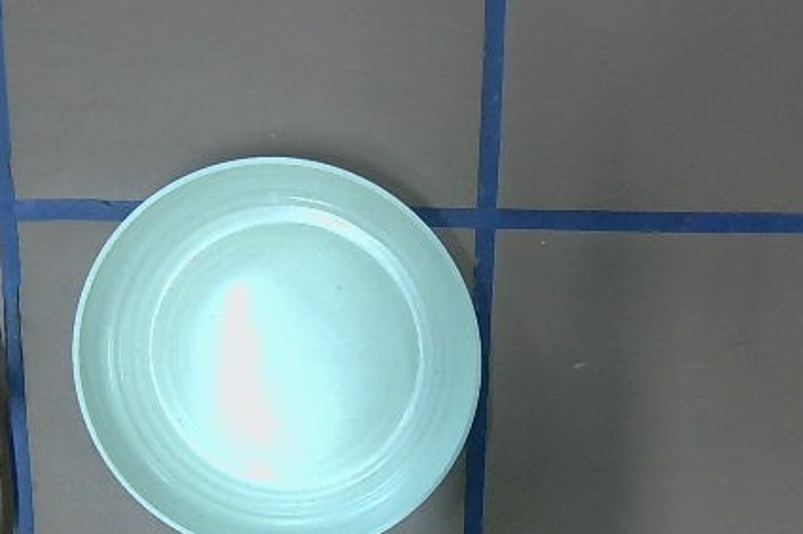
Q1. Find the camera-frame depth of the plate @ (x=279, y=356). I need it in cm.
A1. 44.5

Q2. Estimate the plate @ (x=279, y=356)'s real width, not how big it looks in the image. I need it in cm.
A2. 19.6

